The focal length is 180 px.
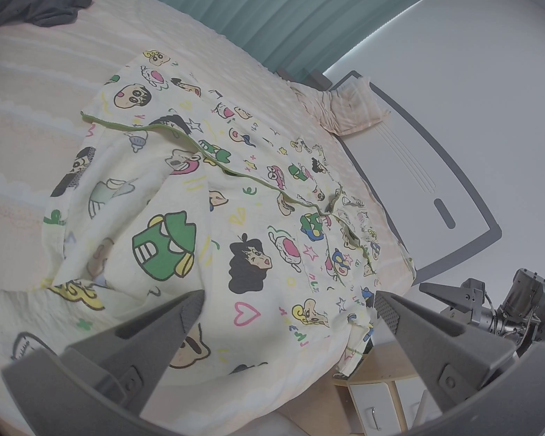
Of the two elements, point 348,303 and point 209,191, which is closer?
point 209,191

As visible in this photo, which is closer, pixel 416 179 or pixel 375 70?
pixel 416 179

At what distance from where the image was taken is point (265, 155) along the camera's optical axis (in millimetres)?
292

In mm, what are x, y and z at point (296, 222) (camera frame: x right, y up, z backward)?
(35, -7, -261)

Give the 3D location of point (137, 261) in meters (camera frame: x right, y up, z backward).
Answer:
(-0.091, -0.030, -0.105)

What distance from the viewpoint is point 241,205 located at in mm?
199

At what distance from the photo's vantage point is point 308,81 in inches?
52.12

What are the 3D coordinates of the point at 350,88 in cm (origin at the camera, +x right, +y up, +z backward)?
(49.8, 85.3, -94.3)

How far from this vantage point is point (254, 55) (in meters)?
1.107

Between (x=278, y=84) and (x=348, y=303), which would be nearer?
(x=348, y=303)

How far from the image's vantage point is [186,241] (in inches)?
5.28

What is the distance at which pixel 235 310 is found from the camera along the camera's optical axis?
138 millimetres

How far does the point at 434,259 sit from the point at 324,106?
1067 millimetres

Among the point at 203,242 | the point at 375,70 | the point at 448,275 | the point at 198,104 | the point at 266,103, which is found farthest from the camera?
the point at 375,70

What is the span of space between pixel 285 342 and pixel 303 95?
1.140m

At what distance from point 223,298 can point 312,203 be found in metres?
0.218

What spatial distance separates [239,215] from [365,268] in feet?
0.923

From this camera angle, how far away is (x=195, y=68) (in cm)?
28.7

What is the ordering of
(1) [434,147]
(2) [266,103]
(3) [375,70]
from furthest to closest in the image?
(3) [375,70], (1) [434,147], (2) [266,103]

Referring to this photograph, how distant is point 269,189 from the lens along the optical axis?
0.804ft

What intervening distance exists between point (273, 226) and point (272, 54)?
162.8 centimetres

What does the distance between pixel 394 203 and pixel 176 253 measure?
3.114 ft

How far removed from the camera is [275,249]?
8.06 inches
